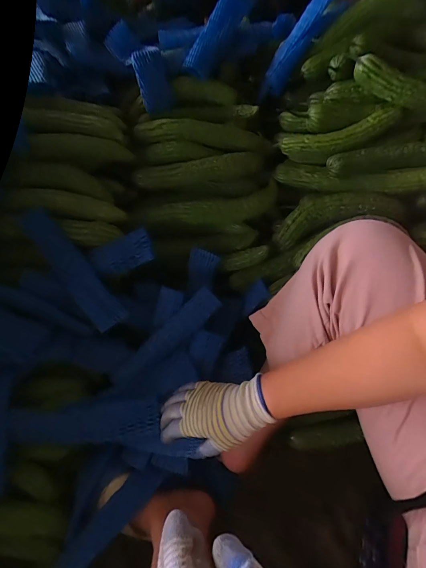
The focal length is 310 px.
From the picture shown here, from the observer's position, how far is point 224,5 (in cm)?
61.1

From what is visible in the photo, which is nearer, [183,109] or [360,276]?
[360,276]

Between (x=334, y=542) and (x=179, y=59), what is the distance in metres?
0.933

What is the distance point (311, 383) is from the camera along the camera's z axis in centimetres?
34.8

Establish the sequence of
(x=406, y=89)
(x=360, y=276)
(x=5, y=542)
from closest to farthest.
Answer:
(x=360, y=276) < (x=5, y=542) < (x=406, y=89)

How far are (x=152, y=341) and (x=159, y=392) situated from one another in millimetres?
90

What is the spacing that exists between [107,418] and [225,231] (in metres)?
0.399

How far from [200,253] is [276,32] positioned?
0.509 metres

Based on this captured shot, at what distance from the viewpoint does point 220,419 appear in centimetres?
39.2

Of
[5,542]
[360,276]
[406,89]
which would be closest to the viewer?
[360,276]

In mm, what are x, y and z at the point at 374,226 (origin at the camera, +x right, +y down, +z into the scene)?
(209, -74, 401)

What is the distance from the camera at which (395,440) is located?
1.253 feet

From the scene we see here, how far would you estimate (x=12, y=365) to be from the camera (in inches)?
19.76

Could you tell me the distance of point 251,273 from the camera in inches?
24.78

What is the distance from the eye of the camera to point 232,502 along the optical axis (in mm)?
520

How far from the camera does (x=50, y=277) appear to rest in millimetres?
523

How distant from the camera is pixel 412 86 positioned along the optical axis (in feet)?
1.686

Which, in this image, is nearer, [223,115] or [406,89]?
[406,89]

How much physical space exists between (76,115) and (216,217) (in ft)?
1.017

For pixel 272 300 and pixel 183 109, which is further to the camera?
pixel 183 109

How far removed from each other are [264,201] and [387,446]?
1.522 ft

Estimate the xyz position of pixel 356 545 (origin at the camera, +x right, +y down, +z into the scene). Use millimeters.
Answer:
(238, 433, 513)

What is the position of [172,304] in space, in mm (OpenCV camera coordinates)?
(-75, 38, 575)
